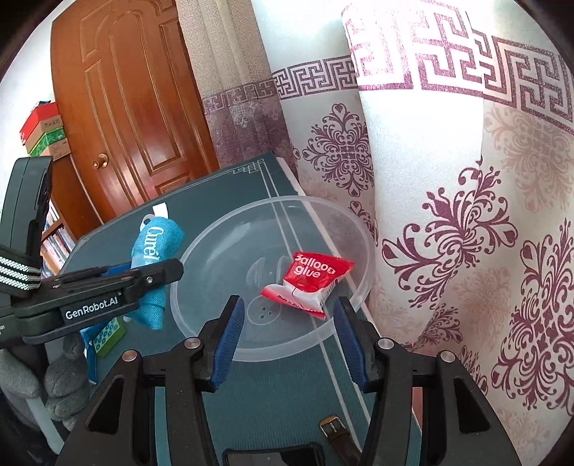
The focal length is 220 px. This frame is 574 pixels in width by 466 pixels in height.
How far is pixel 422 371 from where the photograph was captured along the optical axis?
61 mm

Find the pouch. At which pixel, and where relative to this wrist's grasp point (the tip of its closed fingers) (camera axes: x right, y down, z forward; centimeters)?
[154, 244], offset (-11.3, -3.5, 3.2)

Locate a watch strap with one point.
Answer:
[335,430]

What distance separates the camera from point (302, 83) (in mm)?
247

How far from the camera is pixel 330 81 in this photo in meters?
0.235

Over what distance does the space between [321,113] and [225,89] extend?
32.9 cm

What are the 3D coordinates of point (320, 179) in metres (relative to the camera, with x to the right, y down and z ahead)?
(0.052, -0.103, 0.344)

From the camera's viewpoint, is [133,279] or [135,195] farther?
[135,195]

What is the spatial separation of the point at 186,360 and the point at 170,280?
10.8cm

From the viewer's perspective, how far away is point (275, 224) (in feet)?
1.030

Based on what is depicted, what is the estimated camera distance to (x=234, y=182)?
484 mm

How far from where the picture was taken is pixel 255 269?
0.260 meters

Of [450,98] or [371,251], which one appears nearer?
[450,98]

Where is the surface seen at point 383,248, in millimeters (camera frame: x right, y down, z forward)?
(62, 3, 134)

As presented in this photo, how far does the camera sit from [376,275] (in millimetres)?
161

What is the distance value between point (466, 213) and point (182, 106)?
98.3 cm

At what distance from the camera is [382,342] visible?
0.245 ft

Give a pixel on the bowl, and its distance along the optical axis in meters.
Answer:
(366, 258), 0.198 meters

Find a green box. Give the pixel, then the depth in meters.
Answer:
(109, 333), 0.205 meters

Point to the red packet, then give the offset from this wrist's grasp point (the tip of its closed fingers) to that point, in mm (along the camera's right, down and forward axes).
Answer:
(309,283), offset (18, 0, 68)

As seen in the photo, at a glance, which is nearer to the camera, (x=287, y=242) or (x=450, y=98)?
(x=450, y=98)
